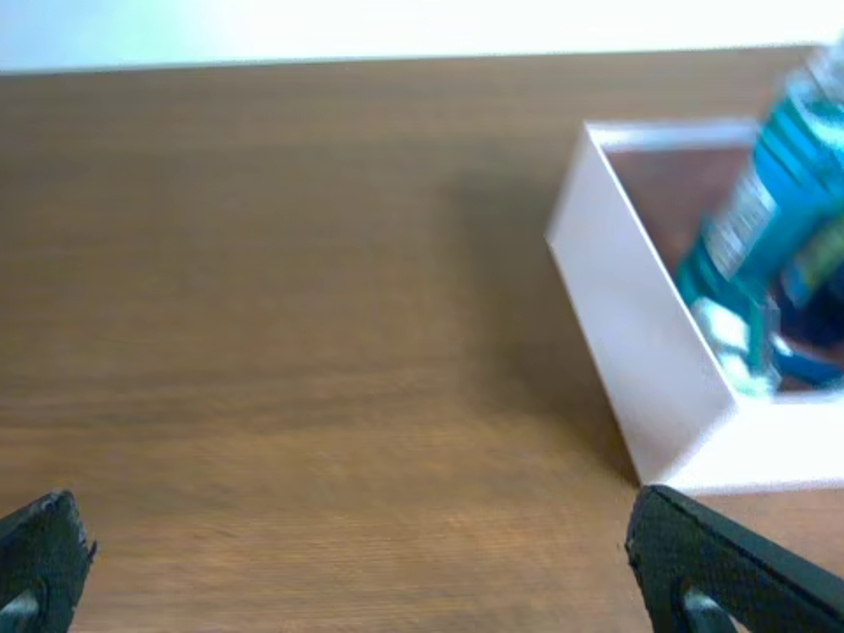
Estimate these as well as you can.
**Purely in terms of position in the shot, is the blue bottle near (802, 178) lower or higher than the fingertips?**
higher

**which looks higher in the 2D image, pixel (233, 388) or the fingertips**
pixel (233, 388)

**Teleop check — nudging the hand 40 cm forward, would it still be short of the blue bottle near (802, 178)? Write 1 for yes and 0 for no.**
0

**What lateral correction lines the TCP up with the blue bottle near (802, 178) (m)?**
right 0.212 m

